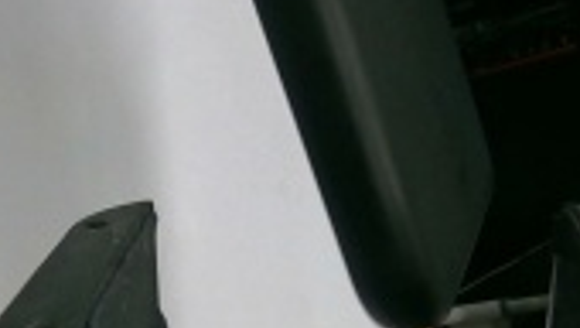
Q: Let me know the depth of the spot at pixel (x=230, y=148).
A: 0.326 m
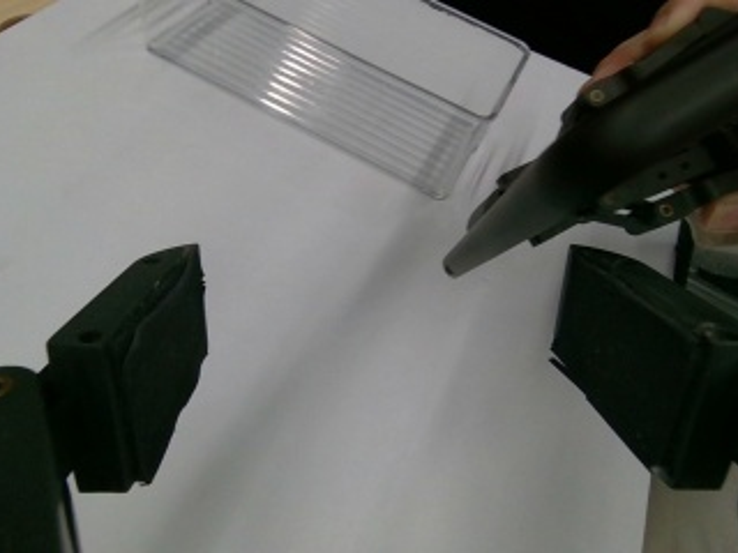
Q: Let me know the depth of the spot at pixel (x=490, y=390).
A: 0.282 m
